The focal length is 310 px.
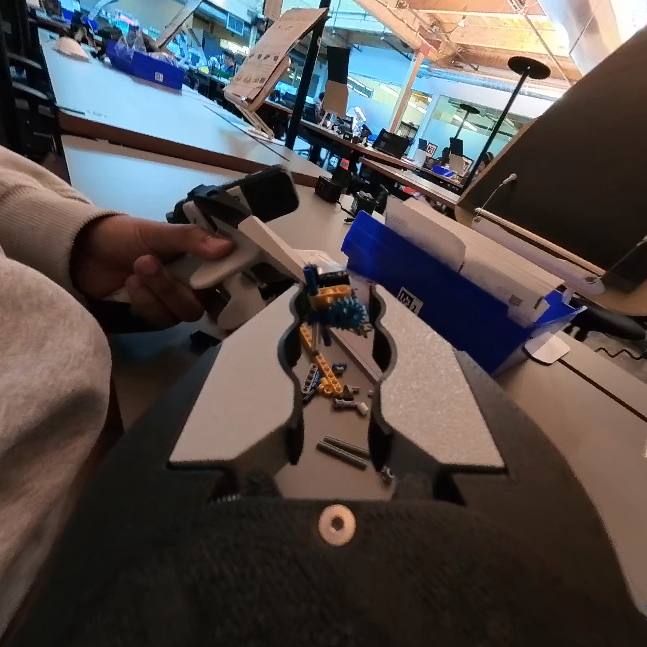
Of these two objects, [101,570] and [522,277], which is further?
[522,277]

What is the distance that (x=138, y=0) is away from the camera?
4.455m

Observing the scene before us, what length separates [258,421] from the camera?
0.073 m

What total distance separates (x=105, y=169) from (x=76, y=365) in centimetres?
52.2

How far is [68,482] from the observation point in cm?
15.6

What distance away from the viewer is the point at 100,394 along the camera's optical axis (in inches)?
6.73

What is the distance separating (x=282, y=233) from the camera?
0.558 meters

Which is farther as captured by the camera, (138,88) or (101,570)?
(138,88)

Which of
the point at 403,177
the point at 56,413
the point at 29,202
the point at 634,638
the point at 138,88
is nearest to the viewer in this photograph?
the point at 634,638

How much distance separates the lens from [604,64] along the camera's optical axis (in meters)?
0.470

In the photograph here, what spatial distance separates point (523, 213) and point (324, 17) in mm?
1241

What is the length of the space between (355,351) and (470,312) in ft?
0.461

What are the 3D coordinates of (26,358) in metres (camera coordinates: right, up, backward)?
(-0.138, -0.016, -0.152)

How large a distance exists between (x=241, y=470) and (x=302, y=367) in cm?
22.9

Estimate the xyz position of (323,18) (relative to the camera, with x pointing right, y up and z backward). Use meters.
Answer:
(0.005, 1.171, -1.138)

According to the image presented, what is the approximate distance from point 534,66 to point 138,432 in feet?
13.368

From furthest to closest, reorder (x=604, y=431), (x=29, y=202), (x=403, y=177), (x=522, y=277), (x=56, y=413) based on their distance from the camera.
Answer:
1. (x=403, y=177)
2. (x=604, y=431)
3. (x=522, y=277)
4. (x=29, y=202)
5. (x=56, y=413)

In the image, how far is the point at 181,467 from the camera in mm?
65

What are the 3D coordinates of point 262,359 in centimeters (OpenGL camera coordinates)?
(-1.7, -1.0, -9.0)

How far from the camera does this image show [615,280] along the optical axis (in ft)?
1.223

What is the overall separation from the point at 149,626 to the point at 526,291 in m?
0.340

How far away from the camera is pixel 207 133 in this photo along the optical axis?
0.941 meters
